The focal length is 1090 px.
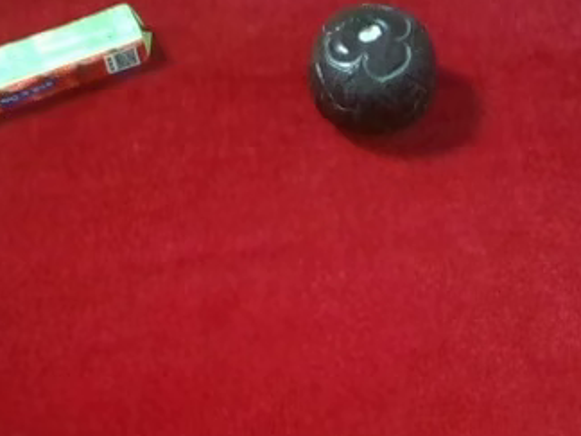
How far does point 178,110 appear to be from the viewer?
534mm

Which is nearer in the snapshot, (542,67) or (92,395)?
(92,395)

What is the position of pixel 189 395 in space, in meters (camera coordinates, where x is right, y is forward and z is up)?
(-0.042, 0.449, -0.073)

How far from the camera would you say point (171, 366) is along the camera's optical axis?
45.7 cm

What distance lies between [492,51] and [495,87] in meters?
0.023

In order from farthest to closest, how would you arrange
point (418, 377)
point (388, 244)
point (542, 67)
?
point (542, 67), point (388, 244), point (418, 377)

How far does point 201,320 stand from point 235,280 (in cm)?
2.4

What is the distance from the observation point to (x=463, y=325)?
0.457 metres

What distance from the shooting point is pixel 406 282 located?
1.543 ft

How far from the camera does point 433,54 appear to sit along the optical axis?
492 mm

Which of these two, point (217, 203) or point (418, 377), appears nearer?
point (418, 377)

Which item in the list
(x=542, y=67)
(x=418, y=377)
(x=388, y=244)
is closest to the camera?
(x=418, y=377)

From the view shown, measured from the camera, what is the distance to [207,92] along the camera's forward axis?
53.9 centimetres

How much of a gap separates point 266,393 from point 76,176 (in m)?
0.146

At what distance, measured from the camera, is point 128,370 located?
0.457 meters

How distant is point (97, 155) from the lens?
20.56 inches

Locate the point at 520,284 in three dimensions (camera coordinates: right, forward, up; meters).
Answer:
(0.099, 0.466, -0.028)

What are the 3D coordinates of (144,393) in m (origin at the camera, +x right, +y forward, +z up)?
(-0.060, 0.451, -0.073)

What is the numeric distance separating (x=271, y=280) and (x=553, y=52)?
0.605ft

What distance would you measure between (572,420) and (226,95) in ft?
0.742

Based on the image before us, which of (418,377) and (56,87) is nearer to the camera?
(418,377)

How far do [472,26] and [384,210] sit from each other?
120 mm

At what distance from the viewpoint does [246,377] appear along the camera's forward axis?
0.451 m
